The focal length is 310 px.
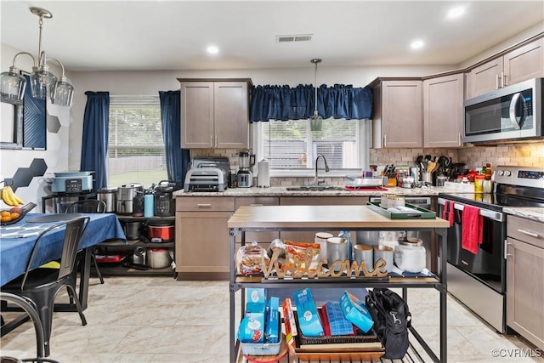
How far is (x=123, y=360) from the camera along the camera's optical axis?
6.38 ft

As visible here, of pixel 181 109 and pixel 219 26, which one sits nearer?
pixel 219 26

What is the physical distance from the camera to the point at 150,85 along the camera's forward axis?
158 inches

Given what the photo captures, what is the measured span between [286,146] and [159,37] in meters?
1.88

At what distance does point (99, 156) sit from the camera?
156 inches

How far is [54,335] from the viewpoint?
2.23 m

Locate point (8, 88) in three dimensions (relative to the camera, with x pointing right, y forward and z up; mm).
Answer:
(-1786, 2078, 627)

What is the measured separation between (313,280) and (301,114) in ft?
8.89

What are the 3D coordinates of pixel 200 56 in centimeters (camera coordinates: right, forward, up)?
(-83, 354, 144)

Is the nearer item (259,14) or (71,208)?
(259,14)

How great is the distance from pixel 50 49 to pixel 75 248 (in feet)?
8.03

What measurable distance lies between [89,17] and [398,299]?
3.17 m

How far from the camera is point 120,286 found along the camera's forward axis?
3.14m

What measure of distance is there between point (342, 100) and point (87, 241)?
310 cm

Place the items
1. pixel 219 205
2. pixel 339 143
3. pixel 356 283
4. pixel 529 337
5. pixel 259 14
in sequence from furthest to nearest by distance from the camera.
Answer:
pixel 339 143, pixel 219 205, pixel 259 14, pixel 529 337, pixel 356 283

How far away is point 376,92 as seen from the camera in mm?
3732

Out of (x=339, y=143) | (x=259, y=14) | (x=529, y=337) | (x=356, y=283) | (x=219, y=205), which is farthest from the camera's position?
(x=339, y=143)

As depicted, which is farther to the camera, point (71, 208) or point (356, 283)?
point (71, 208)

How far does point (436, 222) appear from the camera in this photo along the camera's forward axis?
57.7 inches

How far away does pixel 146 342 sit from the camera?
84.7 inches

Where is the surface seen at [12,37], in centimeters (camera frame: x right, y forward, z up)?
(-259, 306, 143)

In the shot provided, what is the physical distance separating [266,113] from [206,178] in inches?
45.3

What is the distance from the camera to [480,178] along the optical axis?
10.2ft
